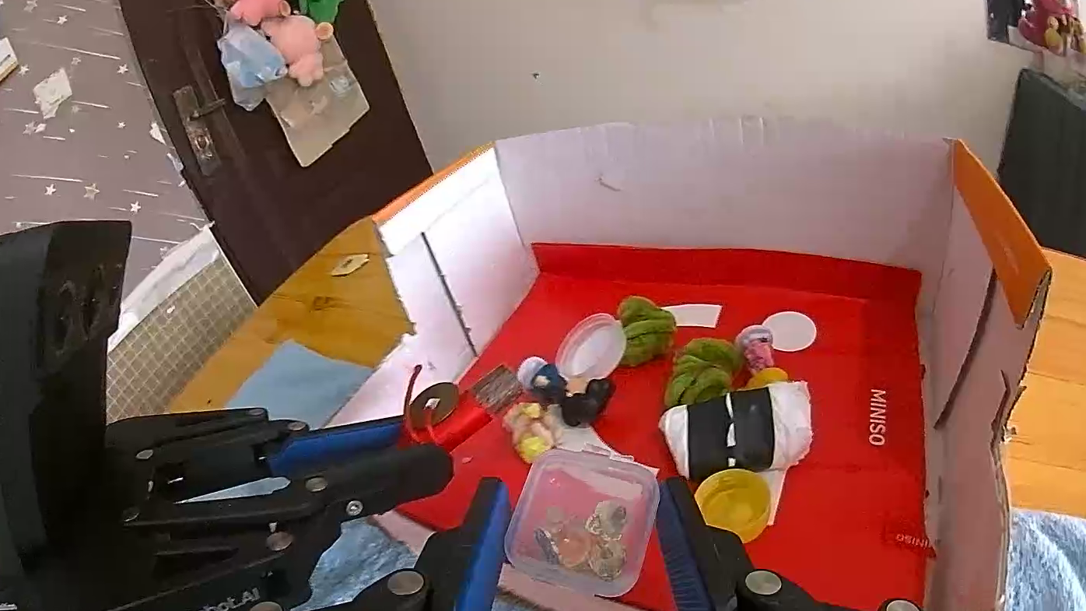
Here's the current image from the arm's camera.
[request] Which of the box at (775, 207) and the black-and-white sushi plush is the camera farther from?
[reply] The box, by depth.
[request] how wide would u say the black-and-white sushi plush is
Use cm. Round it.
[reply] 3 centimeters or so.
